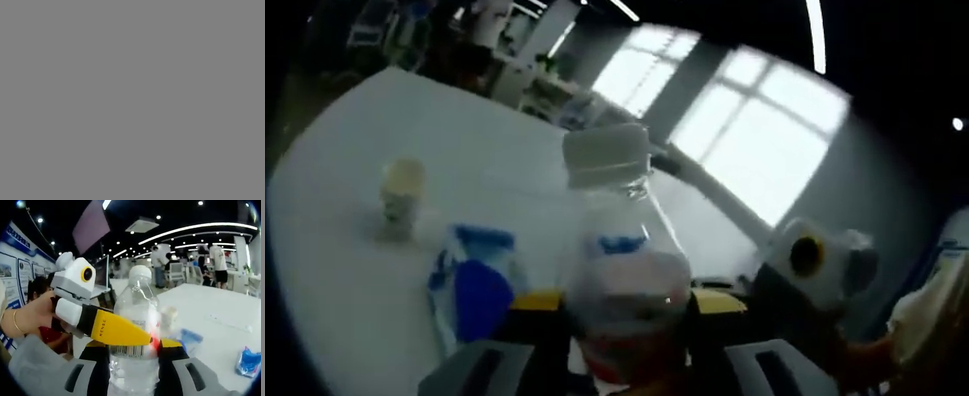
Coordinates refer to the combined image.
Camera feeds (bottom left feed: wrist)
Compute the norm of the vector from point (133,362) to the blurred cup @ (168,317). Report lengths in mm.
290 millimeters

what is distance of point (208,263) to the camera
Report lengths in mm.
1919 millimeters

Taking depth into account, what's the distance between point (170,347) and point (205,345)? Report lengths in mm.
270 millimeters

